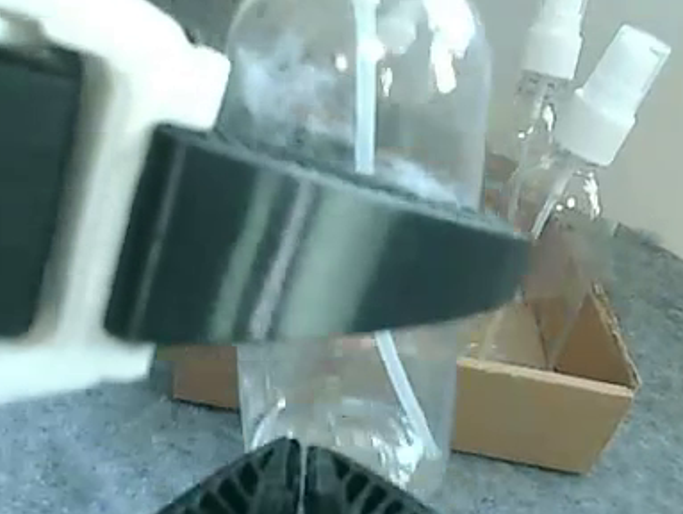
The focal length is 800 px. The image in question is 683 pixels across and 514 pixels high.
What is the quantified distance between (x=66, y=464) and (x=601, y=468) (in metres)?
0.185

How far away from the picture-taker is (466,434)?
0.272m

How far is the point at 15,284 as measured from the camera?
0.081 m

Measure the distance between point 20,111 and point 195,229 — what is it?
0.062 ft

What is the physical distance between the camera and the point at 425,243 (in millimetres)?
94

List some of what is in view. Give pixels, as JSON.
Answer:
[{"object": "held bottle", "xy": [352, 54]}]

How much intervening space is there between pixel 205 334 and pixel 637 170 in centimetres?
43.7

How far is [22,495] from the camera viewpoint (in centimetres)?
22.6

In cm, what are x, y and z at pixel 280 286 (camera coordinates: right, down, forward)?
(-0.7, 0.3, 8.7)

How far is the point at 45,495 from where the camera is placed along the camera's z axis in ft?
0.748

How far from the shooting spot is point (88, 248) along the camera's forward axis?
0.081 m

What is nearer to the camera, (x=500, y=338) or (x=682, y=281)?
(x=500, y=338)

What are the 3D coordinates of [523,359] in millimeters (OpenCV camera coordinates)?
(76, 43, 334)

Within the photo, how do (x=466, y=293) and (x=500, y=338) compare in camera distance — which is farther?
(x=500, y=338)

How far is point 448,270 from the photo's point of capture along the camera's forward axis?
97 millimetres

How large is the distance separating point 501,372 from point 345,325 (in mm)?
175

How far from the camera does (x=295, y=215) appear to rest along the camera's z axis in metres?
0.085

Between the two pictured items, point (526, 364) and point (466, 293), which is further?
point (526, 364)
